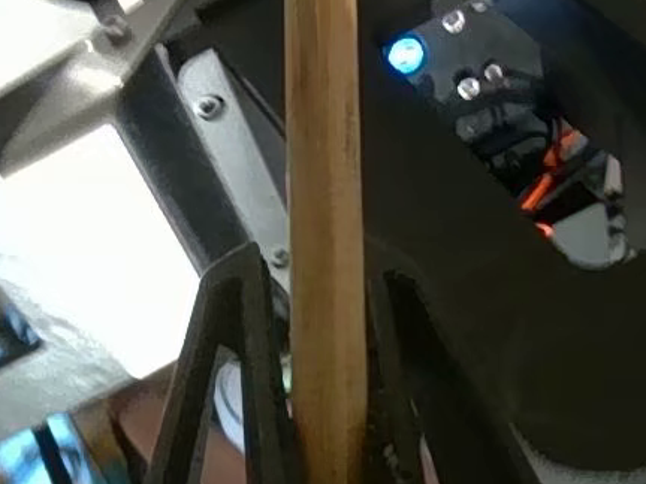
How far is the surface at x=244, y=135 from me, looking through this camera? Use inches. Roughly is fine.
15
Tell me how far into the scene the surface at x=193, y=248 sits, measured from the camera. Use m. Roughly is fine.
0.41
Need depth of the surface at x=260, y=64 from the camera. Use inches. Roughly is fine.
14
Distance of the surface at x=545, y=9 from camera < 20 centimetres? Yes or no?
No.
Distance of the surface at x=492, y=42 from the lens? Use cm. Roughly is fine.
42
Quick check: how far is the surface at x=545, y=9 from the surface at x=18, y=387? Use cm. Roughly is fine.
27
